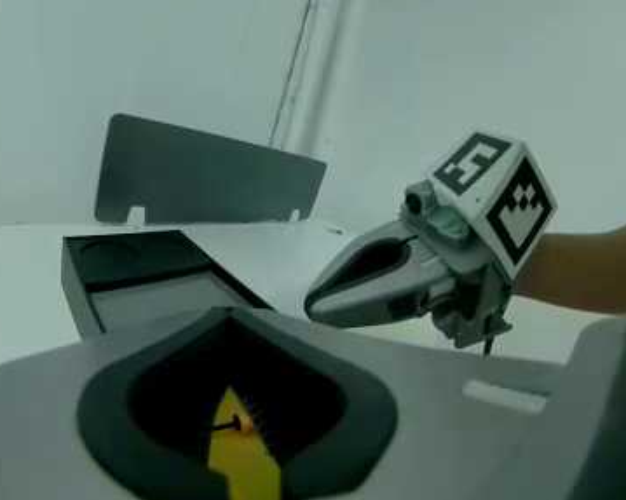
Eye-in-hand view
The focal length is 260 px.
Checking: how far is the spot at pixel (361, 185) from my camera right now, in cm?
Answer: About 110.5 centimeters from the camera.
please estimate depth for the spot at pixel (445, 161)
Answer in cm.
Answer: The spot at pixel (445, 161) sits about 21.2 centimeters away.
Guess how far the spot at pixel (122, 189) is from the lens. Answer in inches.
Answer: The depth is 17.0 inches.
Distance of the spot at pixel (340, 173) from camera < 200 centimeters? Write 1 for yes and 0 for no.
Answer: 1
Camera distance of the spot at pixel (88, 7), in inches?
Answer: Depth: 9.6 inches.
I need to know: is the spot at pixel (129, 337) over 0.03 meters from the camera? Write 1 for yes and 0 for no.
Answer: 1
